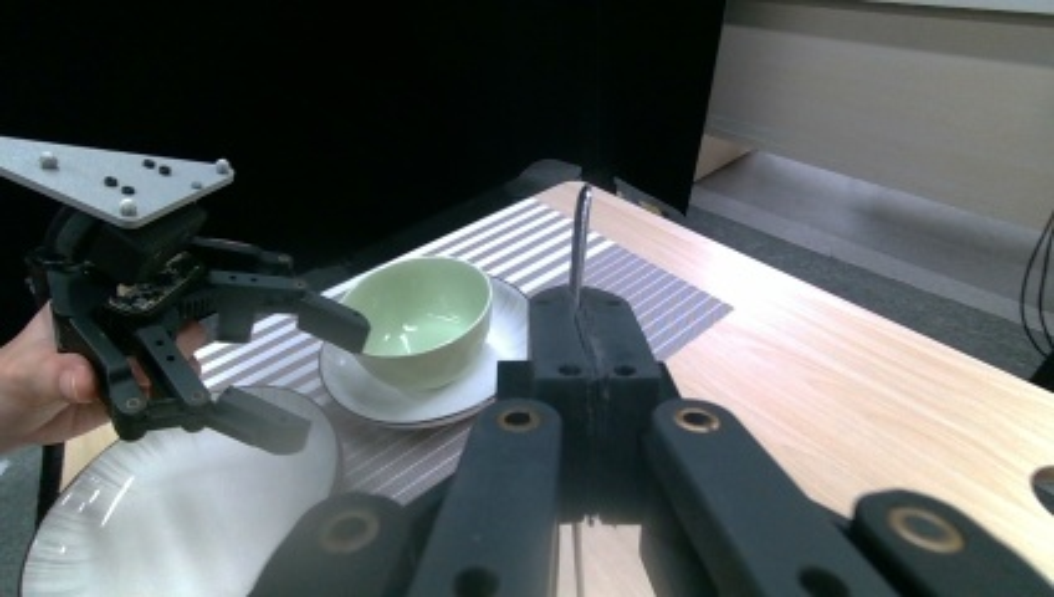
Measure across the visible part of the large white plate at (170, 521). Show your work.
True span ≈ 17.0 cm
Edges: (63, 492), (329, 492)
Span in pixels = 329 − 63 = 266 px
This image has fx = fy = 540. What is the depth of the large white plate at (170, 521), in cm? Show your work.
Distance from the camera = focal length × true span ÷ span in pixels = 540 × 17.0 ÷ 266 = 34.5 cm
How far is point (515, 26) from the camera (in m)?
1.59
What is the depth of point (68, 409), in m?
0.27
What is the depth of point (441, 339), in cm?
46.9
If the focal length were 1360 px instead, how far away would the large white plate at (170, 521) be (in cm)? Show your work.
Distance from the camera = focal length × true span ÷ span in pixels = 1360 × 17.0 ÷ 266 = 86.9 cm
